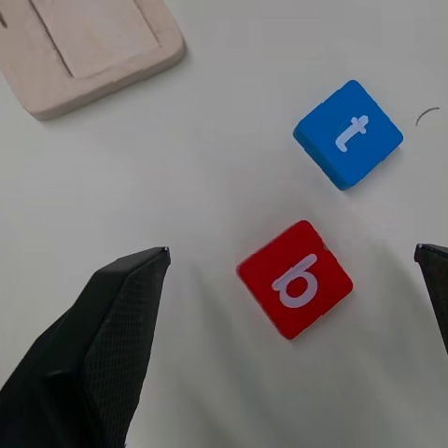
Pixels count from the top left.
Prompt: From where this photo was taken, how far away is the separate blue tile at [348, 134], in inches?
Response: Close to 5.5 in.

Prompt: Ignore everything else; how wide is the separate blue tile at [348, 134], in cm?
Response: Maybe 3.3 cm.

